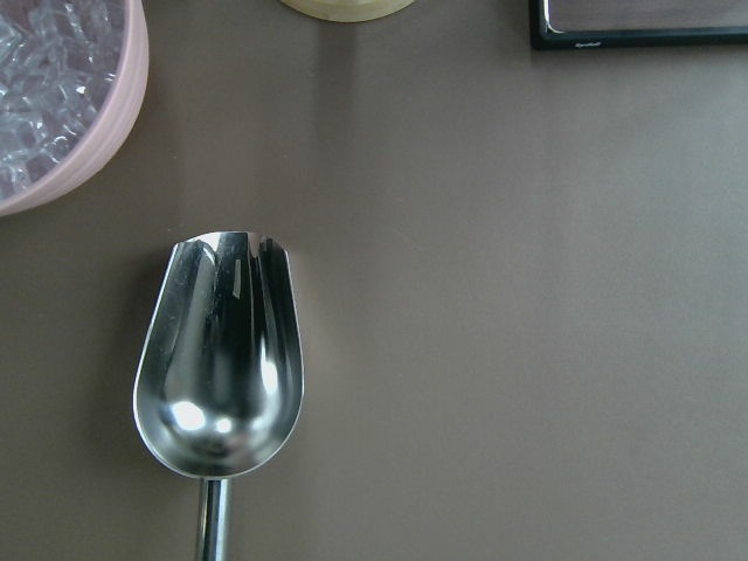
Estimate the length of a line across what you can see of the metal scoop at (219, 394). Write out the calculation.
Real span ≈ 9.7 cm
Endpoints: (137, 374), (298, 414)
Apparent span = √((298 − 137)² + (414 − 374)²) = 166 px
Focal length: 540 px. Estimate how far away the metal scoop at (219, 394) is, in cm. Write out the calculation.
Distance from the camera = focal length × real span ÷ apparent span = 540 × 9.7 ÷ 166 = 31.6 cm
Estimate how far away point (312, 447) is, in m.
0.354
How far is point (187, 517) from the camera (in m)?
0.351
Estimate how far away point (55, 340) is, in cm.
34.9
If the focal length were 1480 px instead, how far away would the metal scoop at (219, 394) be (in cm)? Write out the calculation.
Distance from the camera = focal length × real span ÷ apparent span = 1480 × 9.7 ÷ 166 = 86.5 cm
